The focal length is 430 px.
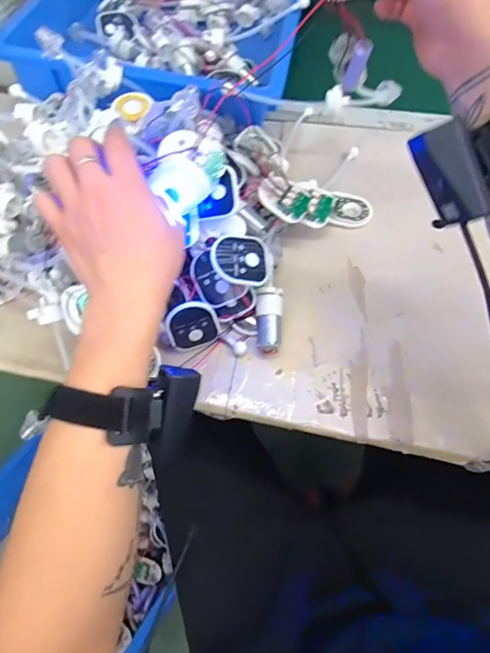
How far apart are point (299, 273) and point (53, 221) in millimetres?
270

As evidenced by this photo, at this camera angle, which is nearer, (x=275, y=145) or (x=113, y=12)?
(x=275, y=145)

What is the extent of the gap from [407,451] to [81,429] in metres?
0.285

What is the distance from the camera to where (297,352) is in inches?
17.41

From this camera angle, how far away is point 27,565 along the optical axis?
246mm

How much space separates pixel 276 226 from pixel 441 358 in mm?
216

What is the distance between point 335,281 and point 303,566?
0.298 m

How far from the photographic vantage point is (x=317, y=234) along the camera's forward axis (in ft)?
1.666

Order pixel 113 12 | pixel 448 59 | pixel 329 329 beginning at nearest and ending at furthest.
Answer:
pixel 448 59 → pixel 329 329 → pixel 113 12

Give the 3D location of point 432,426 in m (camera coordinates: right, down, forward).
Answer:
(0.171, 0.090, 0.413)

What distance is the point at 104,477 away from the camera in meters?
0.267

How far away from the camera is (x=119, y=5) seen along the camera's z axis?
0.654m

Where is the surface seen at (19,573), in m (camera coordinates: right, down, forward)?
(-0.126, 0.137, 0.245)

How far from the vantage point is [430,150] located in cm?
29.4

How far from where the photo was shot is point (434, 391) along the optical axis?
42.6 cm

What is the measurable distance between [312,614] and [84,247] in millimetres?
391

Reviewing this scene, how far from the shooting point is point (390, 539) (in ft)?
1.576

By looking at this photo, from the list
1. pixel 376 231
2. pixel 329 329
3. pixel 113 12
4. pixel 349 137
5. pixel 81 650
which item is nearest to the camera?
pixel 81 650

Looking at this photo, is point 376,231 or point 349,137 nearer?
point 376,231

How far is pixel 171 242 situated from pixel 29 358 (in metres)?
0.242

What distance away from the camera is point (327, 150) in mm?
575

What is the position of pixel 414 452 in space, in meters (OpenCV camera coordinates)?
(0.150, 0.111, 0.403)

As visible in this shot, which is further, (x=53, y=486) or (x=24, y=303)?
(x=24, y=303)
